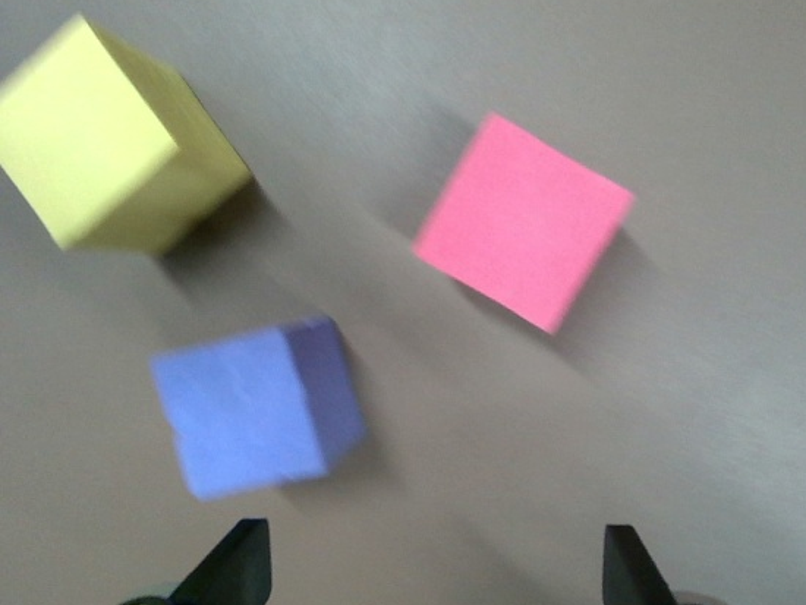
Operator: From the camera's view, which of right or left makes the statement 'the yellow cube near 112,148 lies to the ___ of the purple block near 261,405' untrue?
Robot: right
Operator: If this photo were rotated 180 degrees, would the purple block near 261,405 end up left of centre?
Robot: no
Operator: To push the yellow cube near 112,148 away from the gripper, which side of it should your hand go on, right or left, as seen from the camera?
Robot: right
